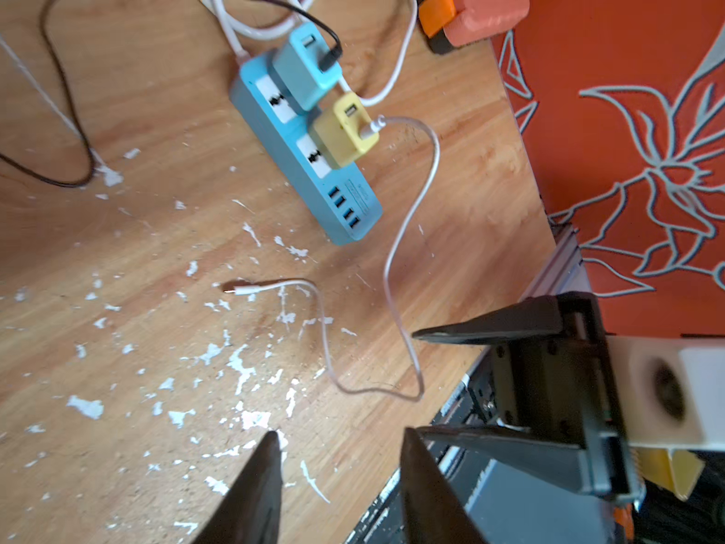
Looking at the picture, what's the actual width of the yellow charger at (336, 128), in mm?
45

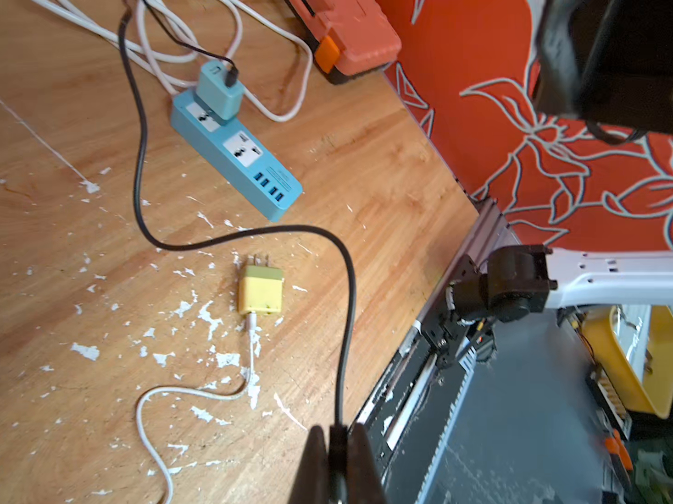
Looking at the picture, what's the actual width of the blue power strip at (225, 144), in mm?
55

